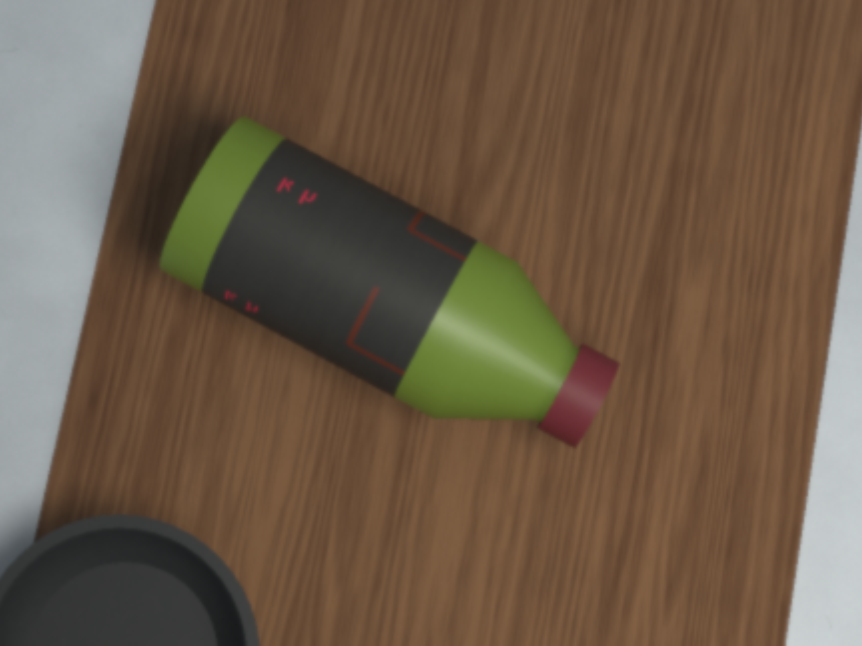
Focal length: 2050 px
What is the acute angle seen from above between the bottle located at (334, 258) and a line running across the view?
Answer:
28°
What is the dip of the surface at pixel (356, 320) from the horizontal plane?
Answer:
33°
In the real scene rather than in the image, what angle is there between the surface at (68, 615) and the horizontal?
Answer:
0°
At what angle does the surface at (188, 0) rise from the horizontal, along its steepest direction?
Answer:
0°
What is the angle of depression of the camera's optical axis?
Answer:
82°
